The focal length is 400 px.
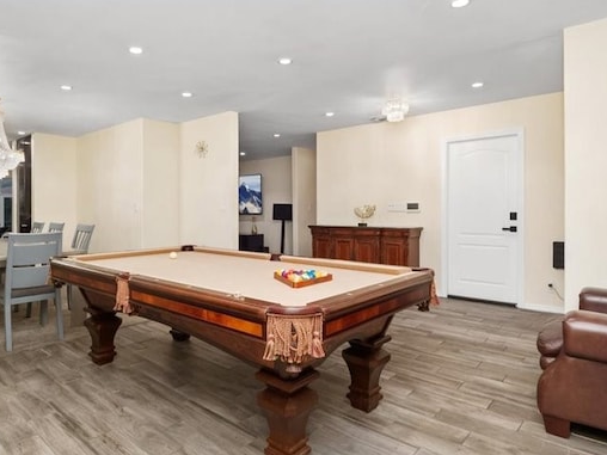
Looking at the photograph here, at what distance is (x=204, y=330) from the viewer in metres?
1.84

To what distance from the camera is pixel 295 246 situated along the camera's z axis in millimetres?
8535

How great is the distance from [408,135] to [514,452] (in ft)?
14.4

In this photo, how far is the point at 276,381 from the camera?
1807 mm

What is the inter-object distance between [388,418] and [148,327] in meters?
2.53

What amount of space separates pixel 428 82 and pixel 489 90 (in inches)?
32.3

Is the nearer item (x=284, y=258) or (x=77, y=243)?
(x=284, y=258)

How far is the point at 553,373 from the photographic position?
2200 mm

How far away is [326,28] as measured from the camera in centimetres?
283

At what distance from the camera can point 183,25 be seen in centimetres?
272

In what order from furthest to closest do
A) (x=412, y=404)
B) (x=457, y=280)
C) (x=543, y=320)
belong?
(x=457, y=280) → (x=543, y=320) → (x=412, y=404)

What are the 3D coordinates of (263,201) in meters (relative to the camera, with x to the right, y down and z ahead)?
(-1.02, -0.67, 9.87)

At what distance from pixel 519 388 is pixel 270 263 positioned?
6.09 ft

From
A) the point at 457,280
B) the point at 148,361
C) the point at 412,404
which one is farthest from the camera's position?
the point at 457,280

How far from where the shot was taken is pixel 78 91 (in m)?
4.19

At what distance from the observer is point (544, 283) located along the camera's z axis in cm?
488

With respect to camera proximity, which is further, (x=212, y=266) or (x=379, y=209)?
(x=379, y=209)

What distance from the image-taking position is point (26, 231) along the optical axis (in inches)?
272

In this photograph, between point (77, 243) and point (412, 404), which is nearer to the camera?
point (412, 404)

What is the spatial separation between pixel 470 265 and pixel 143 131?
192 inches

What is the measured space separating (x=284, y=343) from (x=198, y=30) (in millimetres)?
2393

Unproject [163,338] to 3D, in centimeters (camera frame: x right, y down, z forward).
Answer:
(-129, 101, 357)

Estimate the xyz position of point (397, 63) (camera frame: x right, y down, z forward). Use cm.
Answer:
(84, -149, 360)
